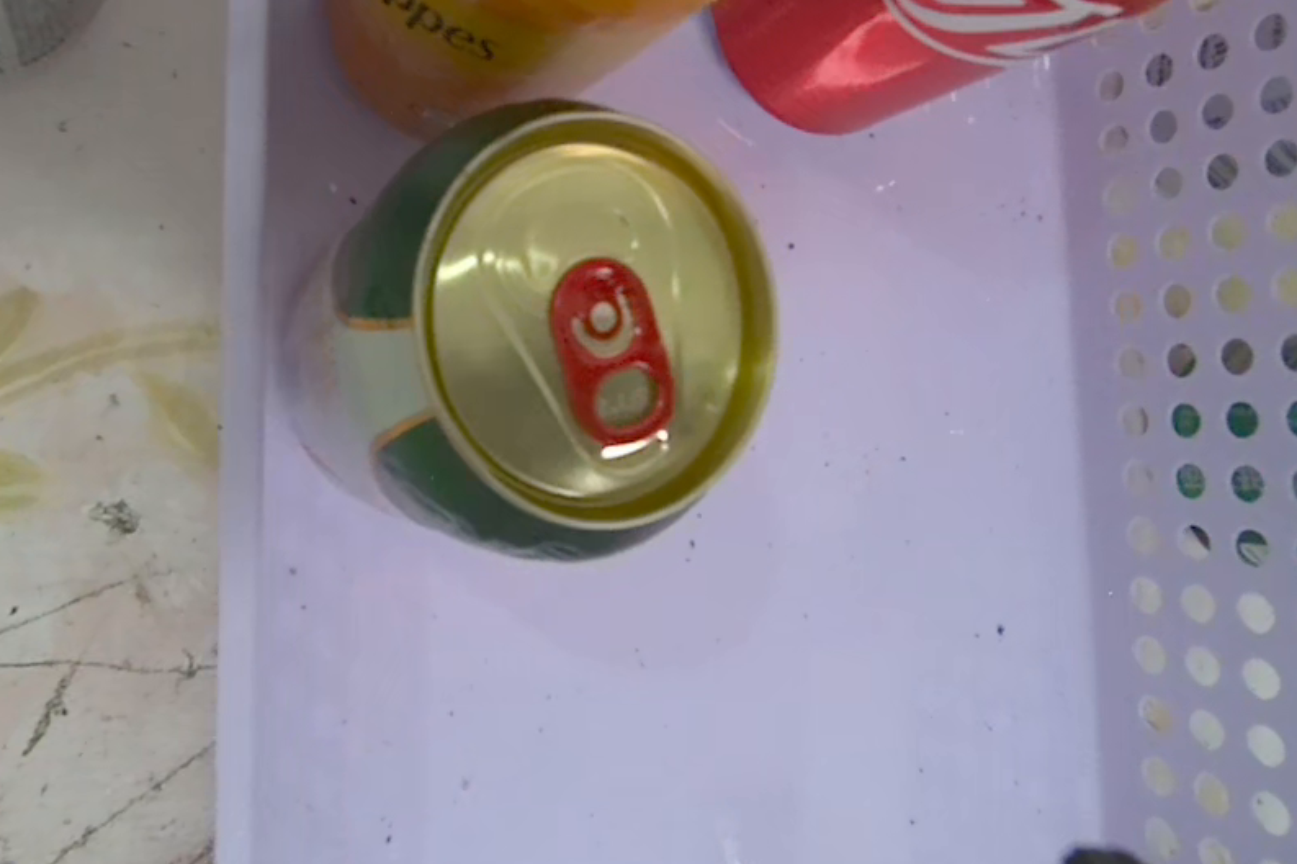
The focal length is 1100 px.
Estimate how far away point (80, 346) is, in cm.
23.9
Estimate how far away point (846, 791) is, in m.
0.29
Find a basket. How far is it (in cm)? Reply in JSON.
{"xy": [1021, 621], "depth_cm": 30.9}
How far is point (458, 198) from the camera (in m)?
0.15
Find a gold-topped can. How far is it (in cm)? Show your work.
Location: (530, 341)
Endpoints: (373, 204), (719, 476)
Size in the image = sqrt((719 - 373)^2 + (476 - 204)^2) = 440 px
True size: about 6.2 cm
Depth = focal length * true size / size in the image = 1100 * 6.2 / 440 = 15.5 cm
